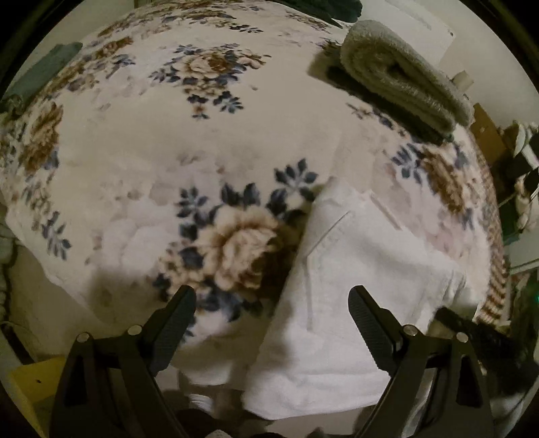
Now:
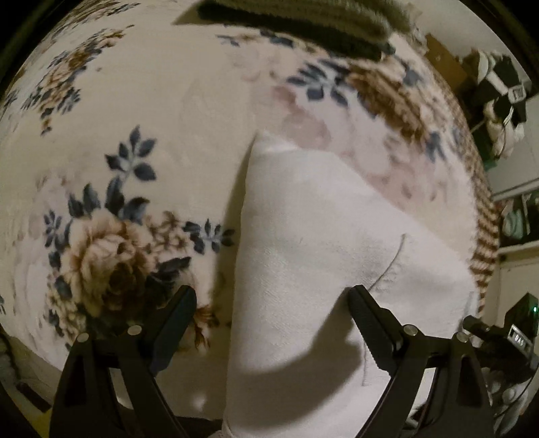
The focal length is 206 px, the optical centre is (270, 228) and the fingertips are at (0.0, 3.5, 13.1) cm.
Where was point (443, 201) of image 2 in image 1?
[467, 260]
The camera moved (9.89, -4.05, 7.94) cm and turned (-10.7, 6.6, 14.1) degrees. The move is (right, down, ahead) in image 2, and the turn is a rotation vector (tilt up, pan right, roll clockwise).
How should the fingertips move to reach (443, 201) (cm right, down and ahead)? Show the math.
Match in image 1: (467, 260)
Lens distortion: large, but it has little effect on this depth
Without the rotation = (467, 260) rotated by (10.7, -6.6, -14.1) degrees = (425, 179)
Parallax in y = 179 - 201 = -22 px
Pixels from centre = 179 - 228 = -49 px
Depth = (focal length * move down - pixels from centre * move ahead) / parallax = (206 * (-4.05) - (-49) * 7.94) / (-22) = (-834.3 - (-389.06)) / (-22) = -445.24 / (-22) = 20.2 cm
Right of the camera ~ 23.2 cm
Down from the camera ~ -3.6 cm
Offset = (right, down, depth) - fingertips = (23.2, -3.6, 20.2) - (0.0, 3.5, 13.1) = (23.2, -7.1, 7.1) cm
Is that point where the fingertips would close? no
